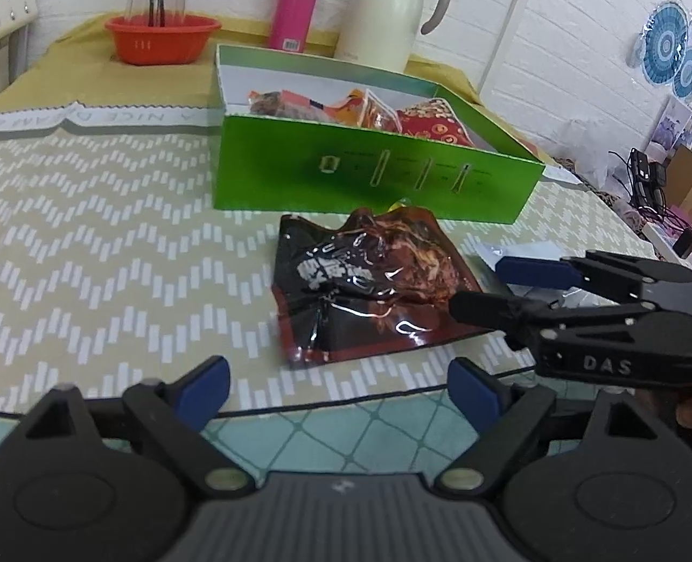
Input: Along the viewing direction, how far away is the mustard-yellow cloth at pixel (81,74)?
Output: The z-distance from the camera to the mustard-yellow cloth at pixel (81,74) is 394 mm.
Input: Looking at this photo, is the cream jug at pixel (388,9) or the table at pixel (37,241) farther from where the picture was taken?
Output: Between the cream jug at pixel (388,9) and the table at pixel (37,241), the one lying at greater depth is the cream jug.
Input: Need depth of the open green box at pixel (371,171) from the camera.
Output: The estimated depth of the open green box at pixel (371,171) from the camera is 272 mm.
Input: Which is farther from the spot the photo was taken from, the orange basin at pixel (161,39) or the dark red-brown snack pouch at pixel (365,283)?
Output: As for the orange basin at pixel (161,39) and the dark red-brown snack pouch at pixel (365,283), the farther away is the orange basin.
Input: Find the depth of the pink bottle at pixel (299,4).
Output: The z-distance from the camera to the pink bottle at pixel (299,4) is 538 mm.
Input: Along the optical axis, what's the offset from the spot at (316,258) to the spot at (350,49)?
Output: Behind the spot at (316,258), at a greater camera distance, sits the spot at (350,49), by 397 mm.
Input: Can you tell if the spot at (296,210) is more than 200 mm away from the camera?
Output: Yes.
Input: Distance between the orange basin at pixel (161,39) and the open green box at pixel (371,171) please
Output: The orange basin at pixel (161,39) and the open green box at pixel (371,171) are 398 mm apart.
